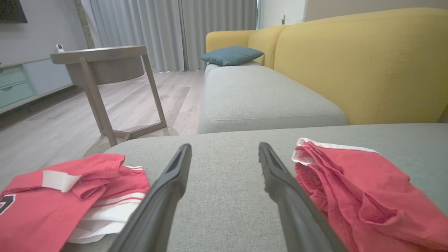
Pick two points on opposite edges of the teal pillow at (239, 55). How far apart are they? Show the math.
Actual size ≈ 65.6 cm
Edge pixels: (200, 58), (263, 54)
Apparent size = √((263 - 200)² + (58 - 54)²) = 63 px
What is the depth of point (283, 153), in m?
0.341
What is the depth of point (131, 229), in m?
0.055
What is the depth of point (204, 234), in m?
0.207
